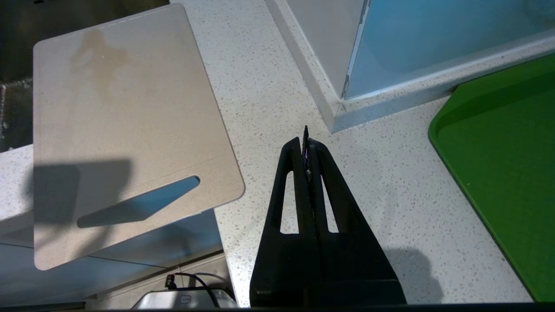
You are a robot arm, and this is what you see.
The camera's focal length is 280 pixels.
What's the distance to the board located at (121, 121) from the camera position, in cm? Approx. 37.9 cm
How far is the board located at (121, 121) located from the green tray located at (503, 164), in cm? Approx. 49.9 cm
Determine whether the board located at (121, 121) is narrower than 11 cm. True or false? False
